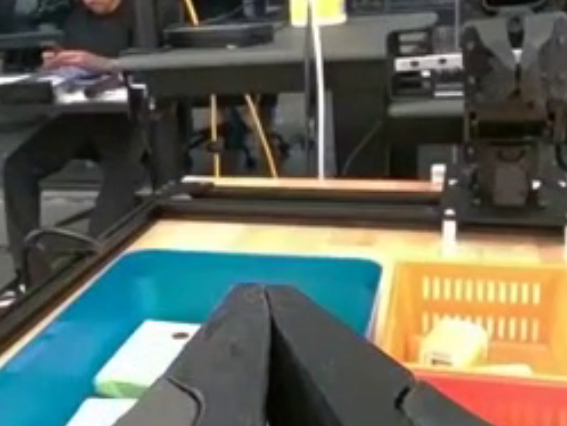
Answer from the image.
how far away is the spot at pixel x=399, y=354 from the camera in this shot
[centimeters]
~48 centimeters

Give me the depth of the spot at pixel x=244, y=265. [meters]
~0.52 meters

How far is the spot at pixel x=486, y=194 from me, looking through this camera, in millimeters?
~746 millimeters

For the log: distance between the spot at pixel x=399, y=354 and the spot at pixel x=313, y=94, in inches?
~25 inches

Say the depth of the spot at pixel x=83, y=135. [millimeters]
~2570 millimeters

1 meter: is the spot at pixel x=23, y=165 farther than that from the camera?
Yes

